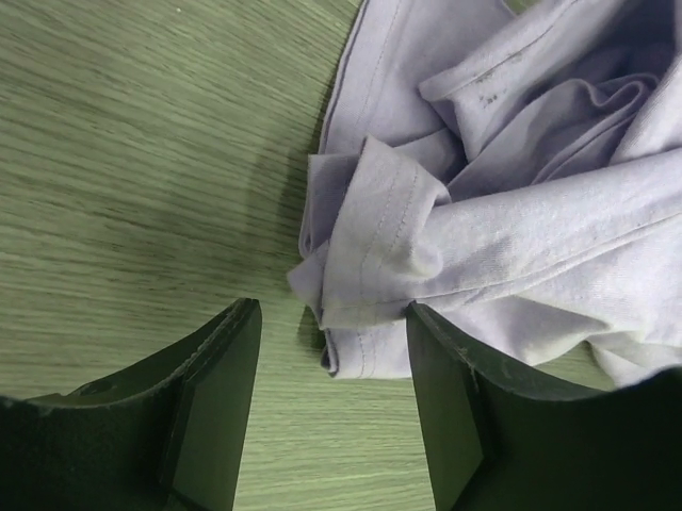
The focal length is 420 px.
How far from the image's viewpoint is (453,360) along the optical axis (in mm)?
89

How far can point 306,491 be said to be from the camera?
0.20m

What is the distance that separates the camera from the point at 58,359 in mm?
134

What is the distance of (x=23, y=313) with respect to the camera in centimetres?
12.6

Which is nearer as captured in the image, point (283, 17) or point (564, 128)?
point (283, 17)

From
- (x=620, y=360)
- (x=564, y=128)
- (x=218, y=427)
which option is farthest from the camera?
(x=620, y=360)

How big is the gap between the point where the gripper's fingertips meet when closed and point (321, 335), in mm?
40

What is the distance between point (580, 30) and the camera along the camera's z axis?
153 millimetres

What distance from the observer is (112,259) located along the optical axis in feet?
0.45

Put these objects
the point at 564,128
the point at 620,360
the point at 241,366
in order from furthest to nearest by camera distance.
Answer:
the point at 620,360, the point at 564,128, the point at 241,366

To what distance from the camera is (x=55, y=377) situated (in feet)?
0.44

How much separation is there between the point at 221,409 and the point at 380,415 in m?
0.14

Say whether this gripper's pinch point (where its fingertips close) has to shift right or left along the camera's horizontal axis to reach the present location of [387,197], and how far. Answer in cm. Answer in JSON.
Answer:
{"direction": "right", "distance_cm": 1.8}

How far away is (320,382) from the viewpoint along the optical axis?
7.49 inches

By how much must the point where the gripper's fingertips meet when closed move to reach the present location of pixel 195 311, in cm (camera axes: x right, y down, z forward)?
(-5.1, 0.1, 0.4)

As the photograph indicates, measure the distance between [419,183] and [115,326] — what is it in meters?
0.11

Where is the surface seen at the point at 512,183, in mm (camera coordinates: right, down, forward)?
(74, -32, 182)

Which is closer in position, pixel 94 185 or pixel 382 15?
pixel 94 185

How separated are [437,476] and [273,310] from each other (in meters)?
0.09

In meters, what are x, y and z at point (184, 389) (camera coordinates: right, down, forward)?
(-0.028, 0.024, 0.075)

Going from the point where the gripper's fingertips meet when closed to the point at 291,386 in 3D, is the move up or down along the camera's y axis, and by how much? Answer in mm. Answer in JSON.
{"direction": "down", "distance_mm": 38}

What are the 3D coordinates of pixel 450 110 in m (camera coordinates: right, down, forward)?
(0.043, -0.059, 0.167)

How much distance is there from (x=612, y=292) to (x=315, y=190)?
0.402ft

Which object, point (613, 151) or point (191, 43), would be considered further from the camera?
point (613, 151)

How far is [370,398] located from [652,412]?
7.07 inches

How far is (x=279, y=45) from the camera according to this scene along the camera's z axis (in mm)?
148
